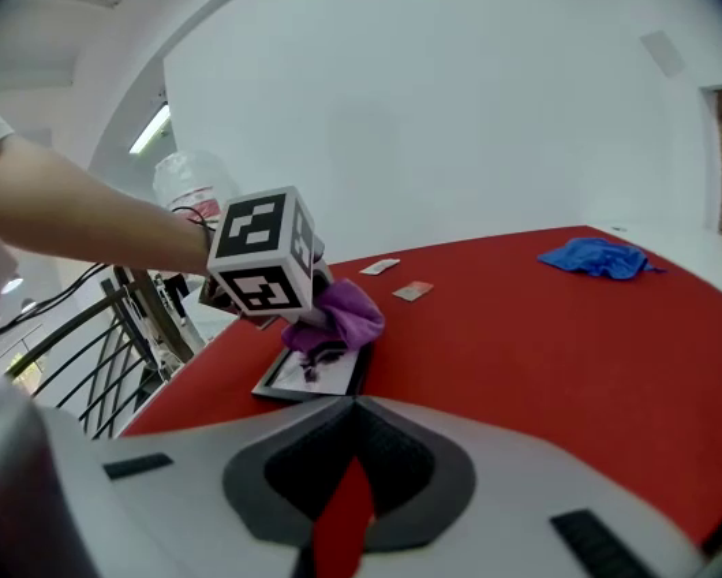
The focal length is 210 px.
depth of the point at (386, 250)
0.749 m.
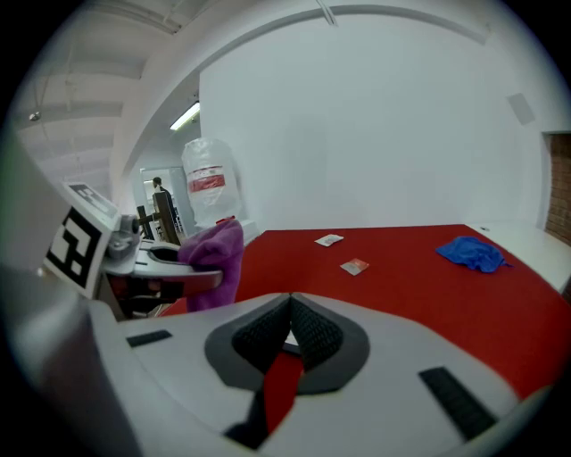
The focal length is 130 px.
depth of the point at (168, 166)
3.250 m.
